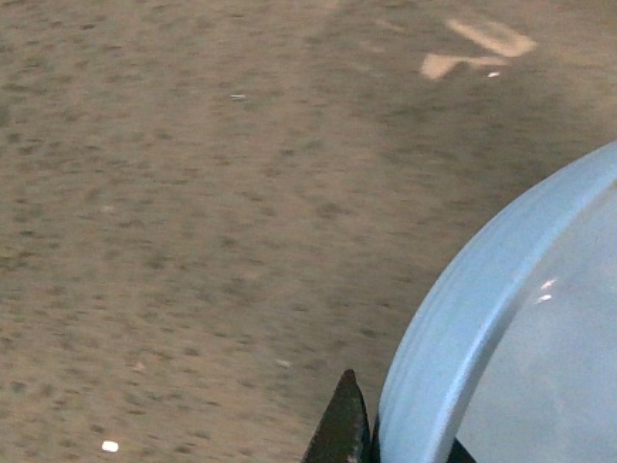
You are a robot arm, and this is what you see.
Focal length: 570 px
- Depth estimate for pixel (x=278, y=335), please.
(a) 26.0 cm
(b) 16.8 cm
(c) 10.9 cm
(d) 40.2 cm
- b
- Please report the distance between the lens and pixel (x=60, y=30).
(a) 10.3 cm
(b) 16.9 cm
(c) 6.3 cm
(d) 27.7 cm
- b
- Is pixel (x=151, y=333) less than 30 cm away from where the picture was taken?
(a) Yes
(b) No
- a
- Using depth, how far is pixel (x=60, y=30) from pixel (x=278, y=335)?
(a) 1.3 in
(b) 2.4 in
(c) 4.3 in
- c
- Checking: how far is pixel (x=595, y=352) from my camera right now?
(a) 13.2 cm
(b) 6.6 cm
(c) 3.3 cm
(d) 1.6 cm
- a
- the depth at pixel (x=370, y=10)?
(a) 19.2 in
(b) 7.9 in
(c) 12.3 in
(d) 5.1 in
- b
